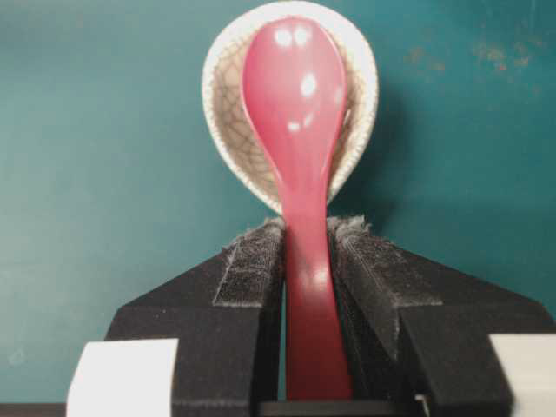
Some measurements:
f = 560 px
Point to a small speckled dish. Return JSON. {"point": [222, 96]}
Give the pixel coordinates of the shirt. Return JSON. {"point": null}
